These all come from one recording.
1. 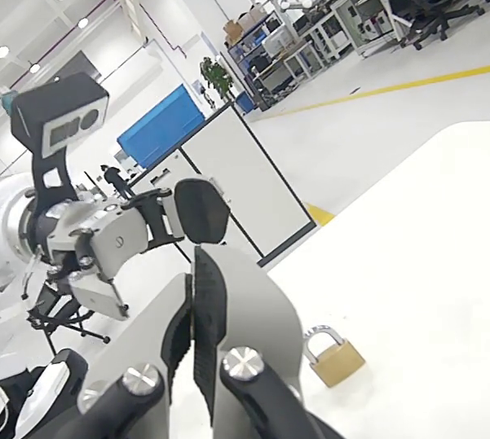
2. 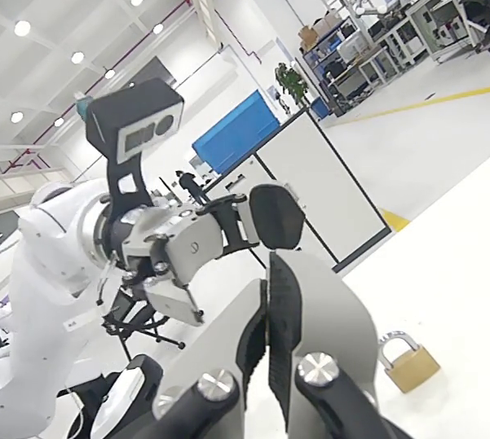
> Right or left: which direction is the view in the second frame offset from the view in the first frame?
Left.
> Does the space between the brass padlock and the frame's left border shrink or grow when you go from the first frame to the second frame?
Grow.
